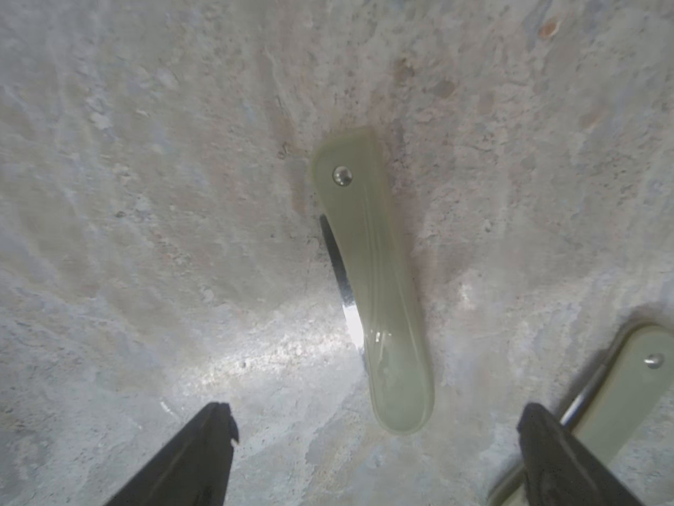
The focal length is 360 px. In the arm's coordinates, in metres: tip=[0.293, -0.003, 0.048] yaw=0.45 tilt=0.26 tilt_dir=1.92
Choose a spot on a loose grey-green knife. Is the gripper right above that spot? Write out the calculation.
Loose grey-green knife: pixel (373, 285)
Going straight down, the gripper lands at: (372, 354)
Gap right in the picture ≈ 0.000 m
Gap up in the picture ≈ 0.023 m
Picture right, in the arm's axes = (cos(yaw), sin(yaw)) = (cos(0.45), sin(0.45)) = (0.900, 0.435)
Picture up, in the arm's axes = (-sin(yaw), cos(yaw)) = (-0.435, 0.900)
Move = gap right × picture right + gap up × picture up = 0.000 × (0.900, 0.435) + 0.023 × (-0.435, 0.900) = (-0.010, 0.021) m
Target = tip + move = (0.293, -0.003) + (-0.010, 0.021) = (0.283, 0.018) m
Length of the move = √((-0.010)² + 0.021²) = 0.023 m
Lined up (within 0.02 m)? 0.023 ≥ 0.02, so no
